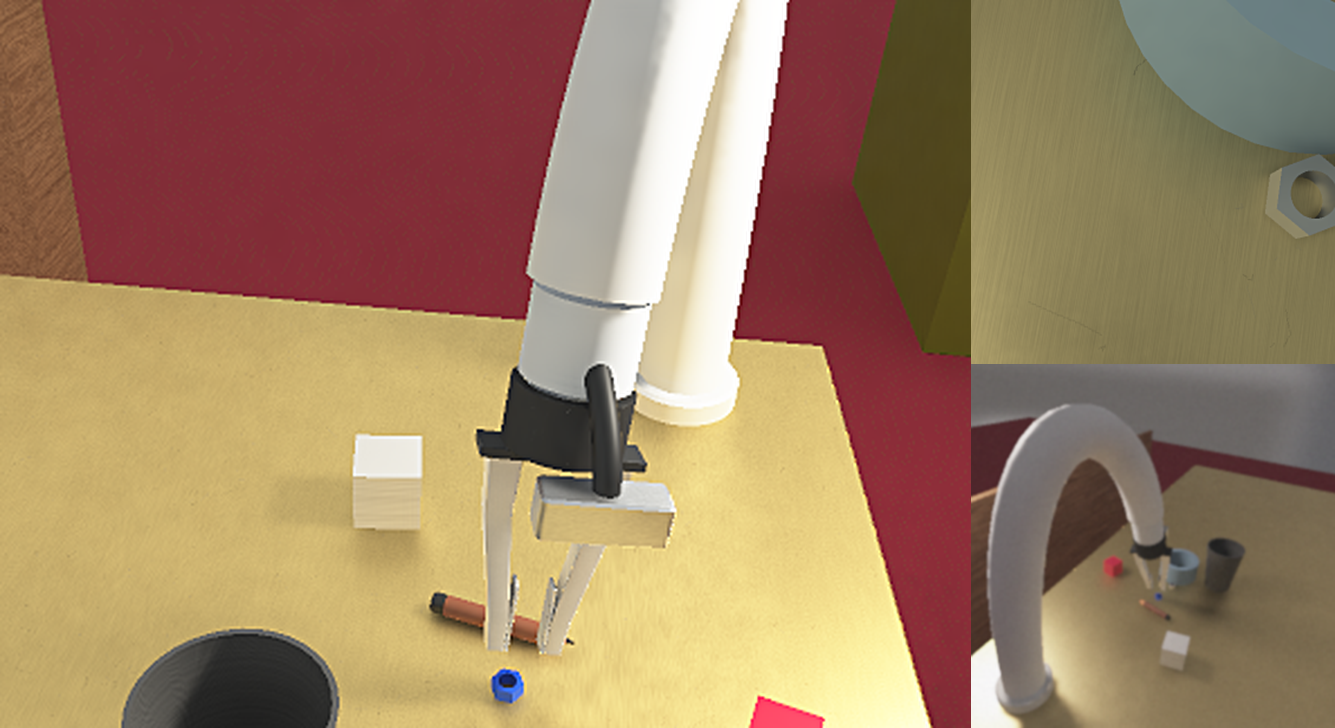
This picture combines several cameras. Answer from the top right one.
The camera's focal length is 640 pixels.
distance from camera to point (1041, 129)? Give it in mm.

Close to 146mm.

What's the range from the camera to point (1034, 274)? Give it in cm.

Around 14.0cm.

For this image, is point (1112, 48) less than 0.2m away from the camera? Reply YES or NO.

YES

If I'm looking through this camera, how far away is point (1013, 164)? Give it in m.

Roughly 0.144m from the viewpoint.

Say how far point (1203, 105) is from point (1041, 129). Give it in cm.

roughly 3.7cm

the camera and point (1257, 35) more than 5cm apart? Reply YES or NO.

YES

